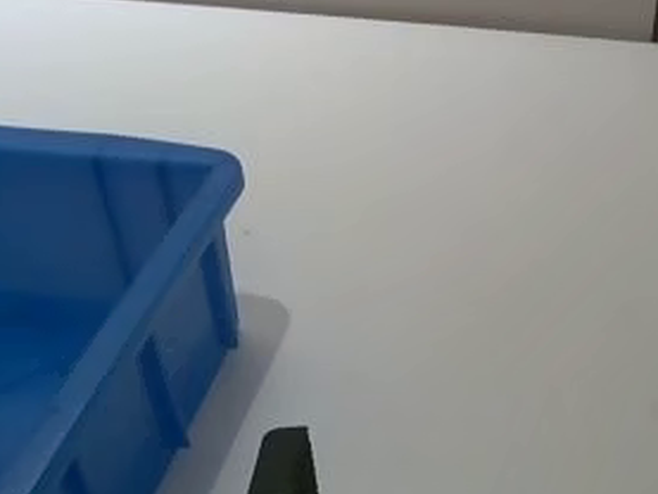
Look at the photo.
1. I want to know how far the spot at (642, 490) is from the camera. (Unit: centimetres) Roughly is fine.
29 centimetres
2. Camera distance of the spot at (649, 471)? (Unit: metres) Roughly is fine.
0.29 metres
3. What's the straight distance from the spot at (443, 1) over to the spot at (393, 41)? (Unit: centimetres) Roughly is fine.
4 centimetres
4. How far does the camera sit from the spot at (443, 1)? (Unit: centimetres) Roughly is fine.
55 centimetres
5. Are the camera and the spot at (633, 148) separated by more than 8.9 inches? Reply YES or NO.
YES
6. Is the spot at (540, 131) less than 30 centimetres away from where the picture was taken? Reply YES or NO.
NO
